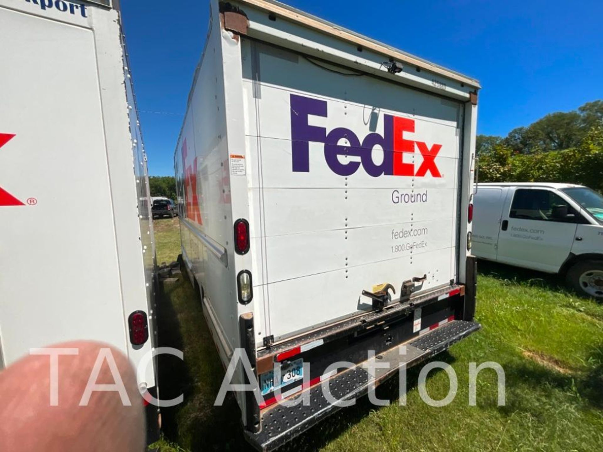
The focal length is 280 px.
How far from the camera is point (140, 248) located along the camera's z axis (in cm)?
161

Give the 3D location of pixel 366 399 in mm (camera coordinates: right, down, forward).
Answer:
(661, 1773, 2885)

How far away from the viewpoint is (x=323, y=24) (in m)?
2.04

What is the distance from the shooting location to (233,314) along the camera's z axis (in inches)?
81.3

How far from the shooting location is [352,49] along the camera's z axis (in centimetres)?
221

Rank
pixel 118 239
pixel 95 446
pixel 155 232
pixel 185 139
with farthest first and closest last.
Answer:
1. pixel 155 232
2. pixel 185 139
3. pixel 118 239
4. pixel 95 446

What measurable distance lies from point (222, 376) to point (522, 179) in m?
12.7

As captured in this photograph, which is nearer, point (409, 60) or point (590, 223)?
point (409, 60)

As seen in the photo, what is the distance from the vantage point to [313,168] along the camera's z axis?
2.17 meters

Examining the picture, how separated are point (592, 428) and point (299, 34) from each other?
13.2ft

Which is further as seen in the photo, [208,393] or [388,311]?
[208,393]

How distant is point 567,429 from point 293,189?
3132 millimetres

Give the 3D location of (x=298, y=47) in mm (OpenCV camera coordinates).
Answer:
(-21, -1256, 1983)

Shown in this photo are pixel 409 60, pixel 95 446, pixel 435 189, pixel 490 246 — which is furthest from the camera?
pixel 490 246

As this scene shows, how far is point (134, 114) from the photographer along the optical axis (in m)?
2.79

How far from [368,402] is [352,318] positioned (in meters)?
1.05

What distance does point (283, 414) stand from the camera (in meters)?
2.07

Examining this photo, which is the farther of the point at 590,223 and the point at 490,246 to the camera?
the point at 490,246

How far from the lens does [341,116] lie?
2.28 metres

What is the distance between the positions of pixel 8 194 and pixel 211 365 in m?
2.96

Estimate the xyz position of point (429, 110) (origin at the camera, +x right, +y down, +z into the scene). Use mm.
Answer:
(1305, -1177, 2867)

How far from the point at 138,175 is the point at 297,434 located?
2383 mm

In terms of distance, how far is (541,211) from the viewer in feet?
19.1
